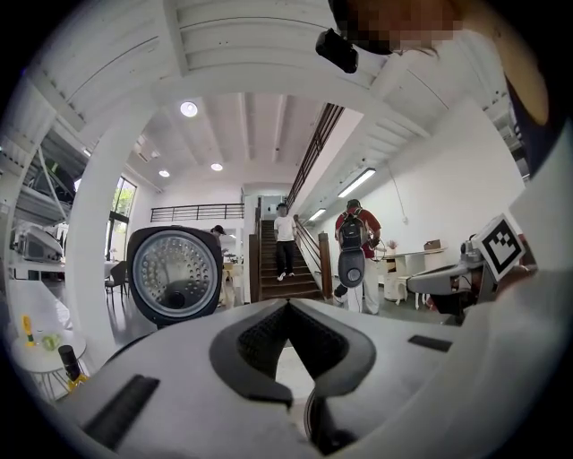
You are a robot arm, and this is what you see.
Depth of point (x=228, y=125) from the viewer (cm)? 424.3 cm
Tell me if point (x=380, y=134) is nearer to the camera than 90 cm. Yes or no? no
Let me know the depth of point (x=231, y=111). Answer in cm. 372.2 cm
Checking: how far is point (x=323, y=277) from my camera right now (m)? 2.430 m
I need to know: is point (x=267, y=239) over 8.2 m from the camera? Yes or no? no
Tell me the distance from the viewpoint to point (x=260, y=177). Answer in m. 6.533 m
